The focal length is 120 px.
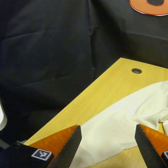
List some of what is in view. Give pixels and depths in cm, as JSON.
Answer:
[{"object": "wooden table", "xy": [111, 88], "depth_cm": 40.7}, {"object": "cream-white garment", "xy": [133, 117], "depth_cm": 26.9}]

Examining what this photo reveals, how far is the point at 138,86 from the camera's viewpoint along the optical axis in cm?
40.6

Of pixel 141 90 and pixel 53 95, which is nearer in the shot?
pixel 141 90

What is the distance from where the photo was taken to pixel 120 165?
0.18 meters

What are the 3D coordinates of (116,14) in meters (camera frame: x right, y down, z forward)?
(0.166, -0.472, 0.537)

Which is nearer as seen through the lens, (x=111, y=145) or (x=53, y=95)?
(x=111, y=145)

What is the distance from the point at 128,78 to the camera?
46.2 cm

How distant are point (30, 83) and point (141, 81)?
691mm

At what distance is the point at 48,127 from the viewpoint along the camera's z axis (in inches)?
11.15

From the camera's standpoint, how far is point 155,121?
23.3cm

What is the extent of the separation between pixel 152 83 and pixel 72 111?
34.9 centimetres

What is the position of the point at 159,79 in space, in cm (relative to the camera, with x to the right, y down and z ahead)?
(34.5, -2.5, 44.3)

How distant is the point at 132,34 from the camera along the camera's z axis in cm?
57.0

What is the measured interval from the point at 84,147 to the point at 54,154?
0.573ft

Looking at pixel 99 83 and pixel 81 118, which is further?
pixel 99 83

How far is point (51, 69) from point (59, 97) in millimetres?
255

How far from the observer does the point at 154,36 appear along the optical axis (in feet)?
1.61

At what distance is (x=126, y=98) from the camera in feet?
1.07
